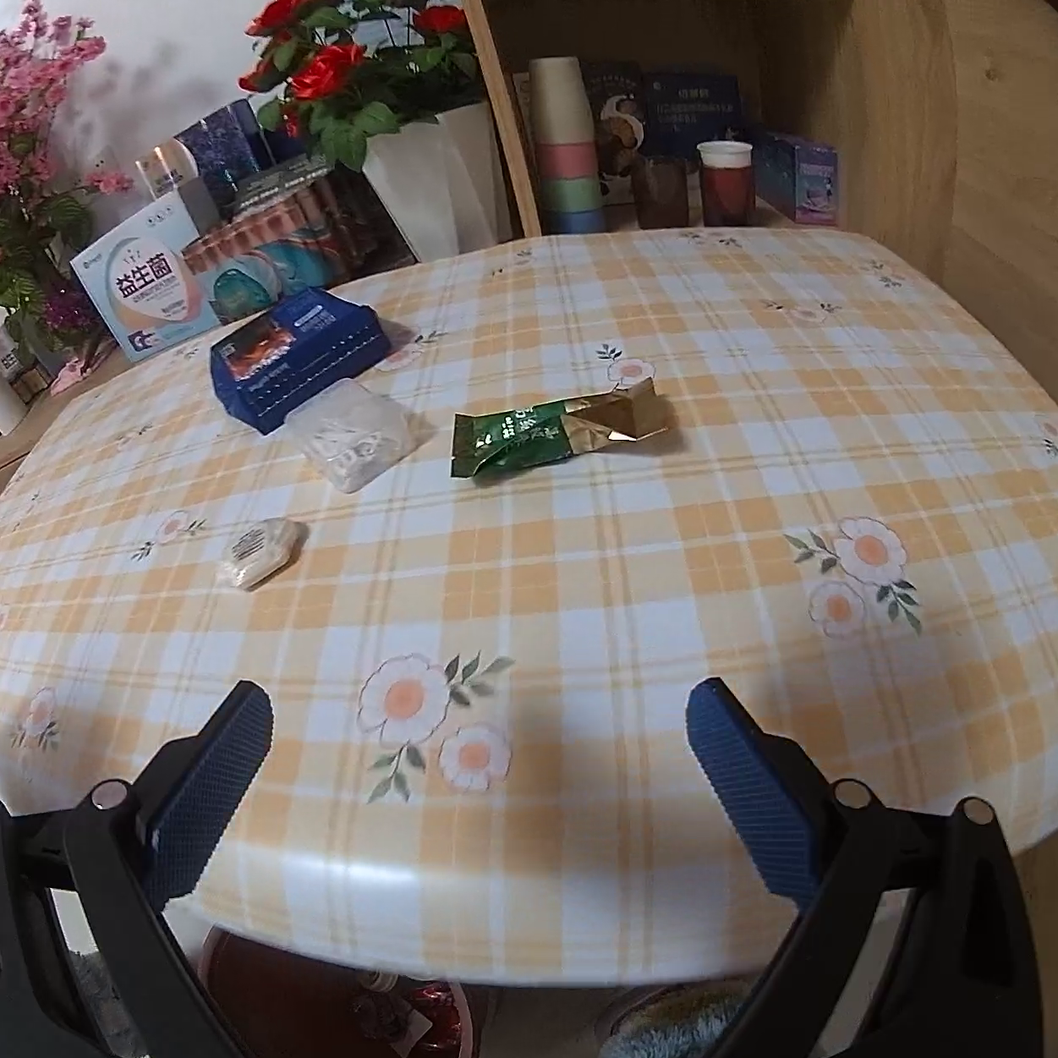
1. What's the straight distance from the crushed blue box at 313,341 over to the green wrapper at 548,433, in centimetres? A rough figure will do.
About 20 centimetres.
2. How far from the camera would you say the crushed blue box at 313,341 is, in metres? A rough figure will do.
About 0.34 metres.
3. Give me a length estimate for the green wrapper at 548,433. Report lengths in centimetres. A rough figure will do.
About 11 centimetres.
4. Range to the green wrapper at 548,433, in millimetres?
About 250 millimetres.
